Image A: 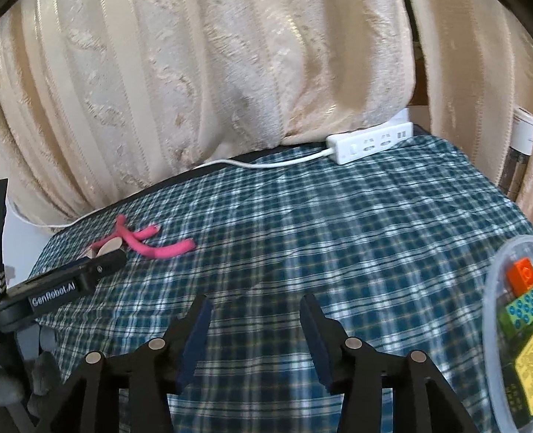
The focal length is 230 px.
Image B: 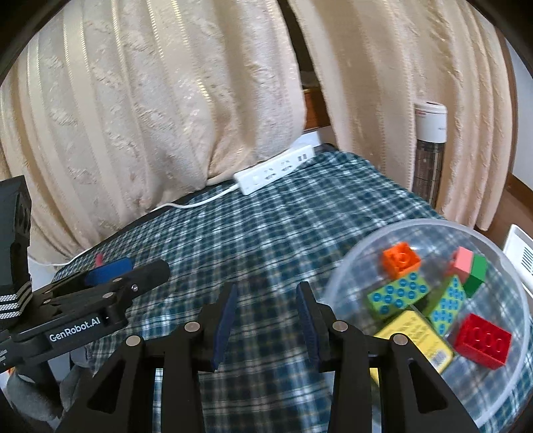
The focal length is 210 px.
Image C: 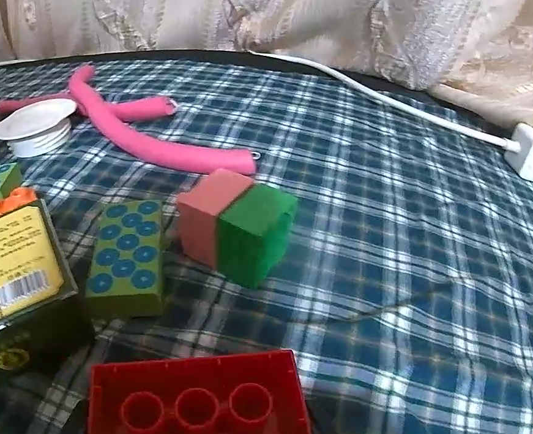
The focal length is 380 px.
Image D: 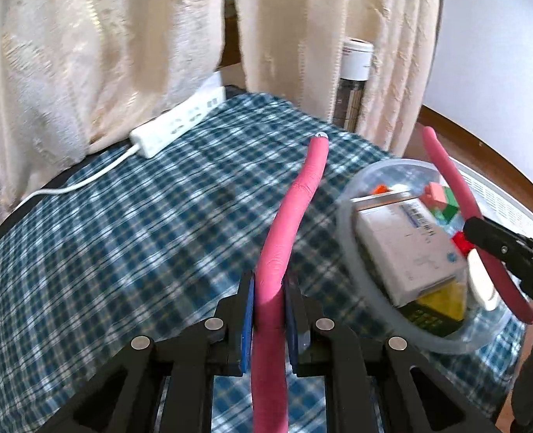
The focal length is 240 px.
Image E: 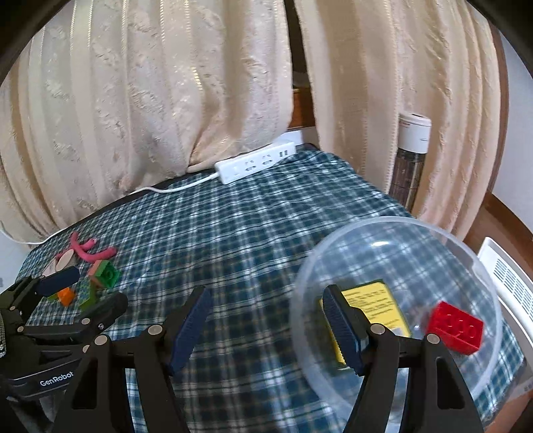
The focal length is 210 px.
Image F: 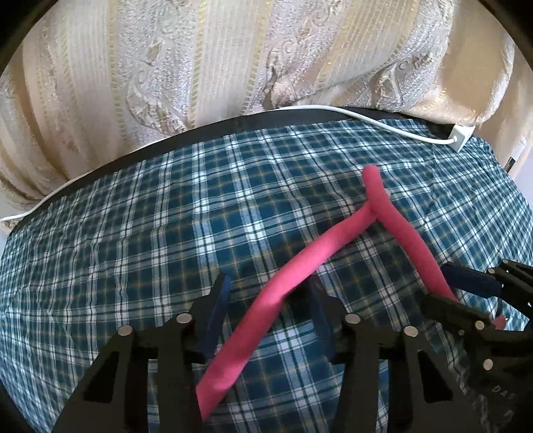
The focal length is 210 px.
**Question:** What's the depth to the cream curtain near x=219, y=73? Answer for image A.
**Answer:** The cream curtain near x=219, y=73 sits about 29.5 cm away.

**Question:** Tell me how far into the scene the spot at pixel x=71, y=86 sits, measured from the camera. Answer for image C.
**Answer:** Around 27.4 cm.

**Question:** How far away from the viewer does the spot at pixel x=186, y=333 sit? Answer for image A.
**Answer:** Roughly 8.0 cm.

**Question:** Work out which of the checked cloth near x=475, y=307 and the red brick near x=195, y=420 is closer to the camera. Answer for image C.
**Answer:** I'd say the red brick.

